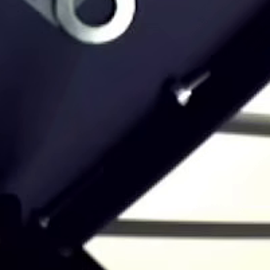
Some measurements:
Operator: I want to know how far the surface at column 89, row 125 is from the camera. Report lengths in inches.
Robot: 6.8 in
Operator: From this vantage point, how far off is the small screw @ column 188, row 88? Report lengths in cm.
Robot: 16.7 cm
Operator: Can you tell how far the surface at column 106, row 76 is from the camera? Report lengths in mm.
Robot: 165 mm
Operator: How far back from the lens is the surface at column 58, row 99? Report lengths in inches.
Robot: 6.5 in
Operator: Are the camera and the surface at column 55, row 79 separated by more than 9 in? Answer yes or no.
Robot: no
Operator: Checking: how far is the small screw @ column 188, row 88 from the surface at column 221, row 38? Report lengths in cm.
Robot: 1.9 cm
